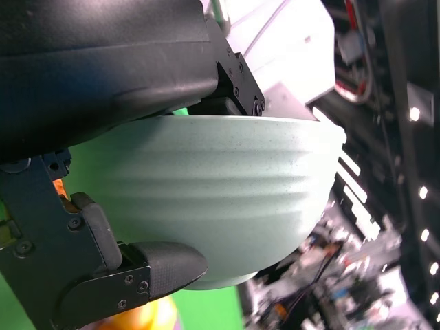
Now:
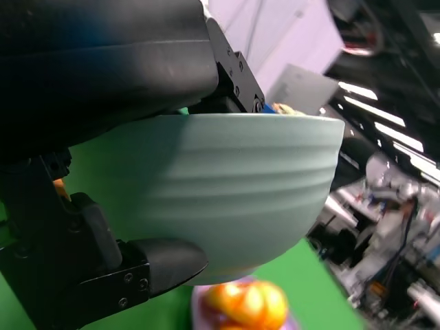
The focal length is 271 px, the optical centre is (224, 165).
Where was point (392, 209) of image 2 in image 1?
[319, 246]
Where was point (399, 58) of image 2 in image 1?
[376, 114]
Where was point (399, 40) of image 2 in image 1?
[382, 99]
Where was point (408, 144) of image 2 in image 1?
[355, 192]
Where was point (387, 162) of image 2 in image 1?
[333, 201]
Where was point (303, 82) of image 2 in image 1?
[285, 104]
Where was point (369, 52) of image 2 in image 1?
[355, 99]
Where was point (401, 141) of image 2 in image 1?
[351, 187]
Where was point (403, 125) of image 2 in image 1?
[358, 174]
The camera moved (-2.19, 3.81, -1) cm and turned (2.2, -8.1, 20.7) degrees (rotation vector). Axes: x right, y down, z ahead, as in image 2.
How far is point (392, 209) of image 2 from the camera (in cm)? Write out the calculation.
Same point in image 1: (319, 246)
Lens distortion: small
Without the rotation = (319, 246) rotated by (-2.2, 8.1, -20.7) degrees = (392, 214)
Shift in y = 214 − 209 = 5 px, too small to triangulate
Depth by eye ≈ 247.2 cm
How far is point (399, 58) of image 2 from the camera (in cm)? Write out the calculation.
Same point in image 1: (376, 114)
Lens distortion: small
Without the rotation = (376, 114) rotated by (-2.2, 8.1, -20.7) degrees = (399, 59)
Shift in y = 59 − 58 = 1 px, too small to triangulate
Depth by eye ≈ 422.3 cm
